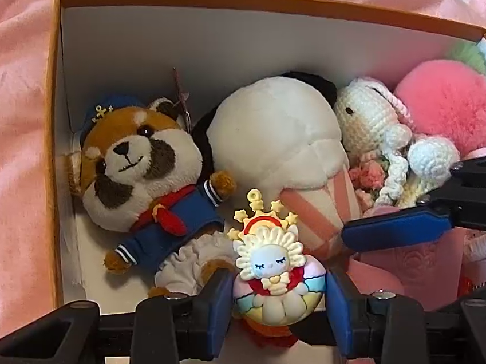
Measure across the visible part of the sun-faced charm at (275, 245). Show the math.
Real size: about 4.5 cm
Edges: (272, 202), (283, 326)
Size in pixels = sqrt((283 - 272)^2 + (326 - 202)^2) = 124 px
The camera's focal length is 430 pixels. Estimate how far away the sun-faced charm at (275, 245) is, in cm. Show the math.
Distance from the camera = focal length * real size / size in pixels = 430 * 4.5 / 124 = 15.6 cm
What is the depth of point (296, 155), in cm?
23.1
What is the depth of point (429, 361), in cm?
7.1
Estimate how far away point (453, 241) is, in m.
0.248
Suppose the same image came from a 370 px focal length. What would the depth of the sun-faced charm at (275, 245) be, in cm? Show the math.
Distance from the camera = focal length * real size / size in pixels = 370 * 4.5 / 124 = 13.4 cm
